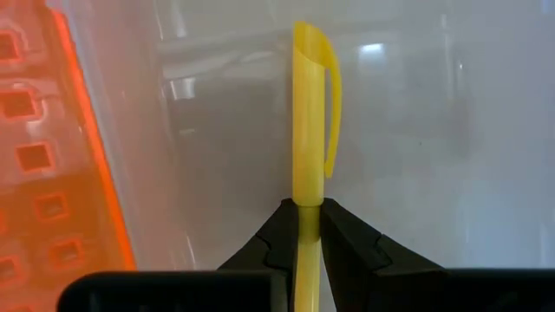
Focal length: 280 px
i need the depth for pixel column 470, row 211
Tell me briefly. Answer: About 11.3 cm from the camera.
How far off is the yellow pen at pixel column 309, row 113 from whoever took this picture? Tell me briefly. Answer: Its depth is about 9.5 cm.
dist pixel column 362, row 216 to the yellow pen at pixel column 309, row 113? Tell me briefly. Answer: Roughly 4.4 cm.
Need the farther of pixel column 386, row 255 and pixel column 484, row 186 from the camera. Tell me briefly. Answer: I'd go with pixel column 484, row 186.
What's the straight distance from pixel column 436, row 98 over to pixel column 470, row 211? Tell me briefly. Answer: Looks like 4.9 cm.
